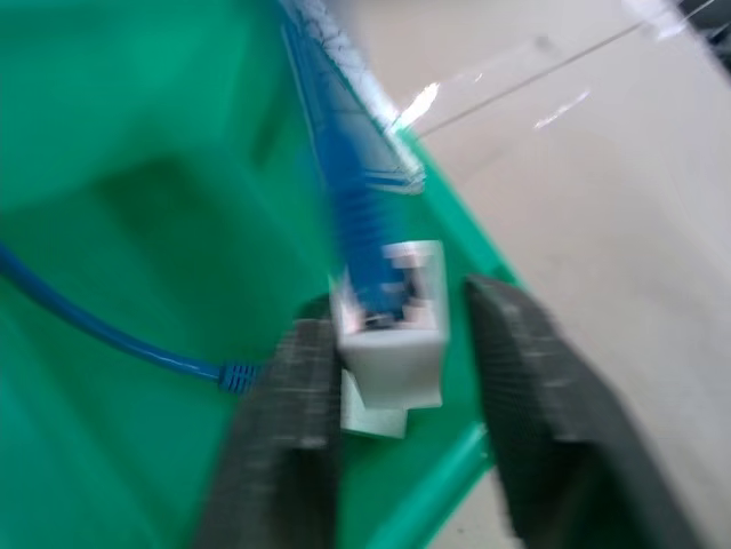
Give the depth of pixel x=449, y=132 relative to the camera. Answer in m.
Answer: Approximately 0.260 meters.
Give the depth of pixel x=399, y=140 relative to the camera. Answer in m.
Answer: Approximately 0.141 meters.
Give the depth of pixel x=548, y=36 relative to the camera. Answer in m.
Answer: Approximately 0.348 meters.
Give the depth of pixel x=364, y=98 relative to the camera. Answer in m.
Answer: Approximately 0.142 meters.
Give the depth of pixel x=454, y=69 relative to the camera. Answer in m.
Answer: Approximately 0.285 meters.
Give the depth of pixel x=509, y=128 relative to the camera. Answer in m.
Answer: Approximately 0.285 meters.
